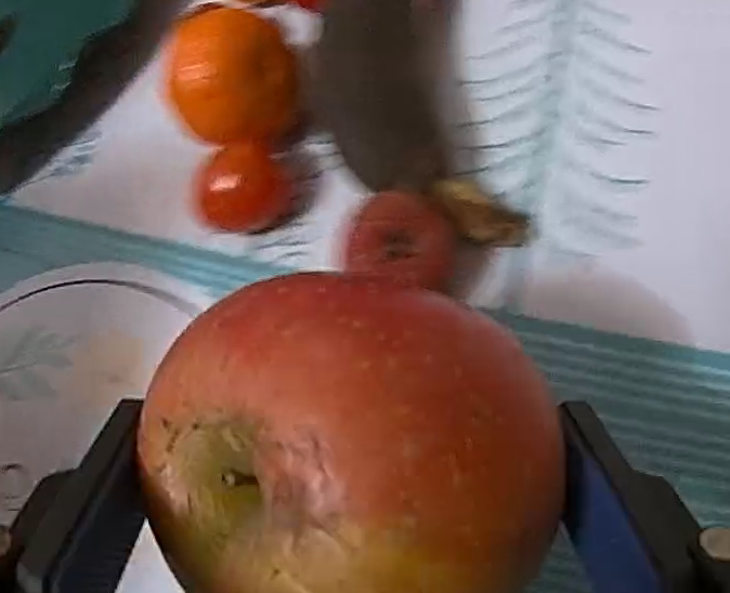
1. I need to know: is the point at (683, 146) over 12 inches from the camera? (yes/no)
No
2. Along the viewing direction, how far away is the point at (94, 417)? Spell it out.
Eight inches
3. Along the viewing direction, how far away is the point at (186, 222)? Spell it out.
Nine inches
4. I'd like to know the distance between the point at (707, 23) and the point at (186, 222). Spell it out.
Seven inches
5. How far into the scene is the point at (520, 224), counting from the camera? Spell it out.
Seven inches
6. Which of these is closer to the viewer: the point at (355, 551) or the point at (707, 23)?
The point at (355, 551)
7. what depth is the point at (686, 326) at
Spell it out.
Six inches
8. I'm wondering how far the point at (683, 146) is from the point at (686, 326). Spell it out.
Two inches
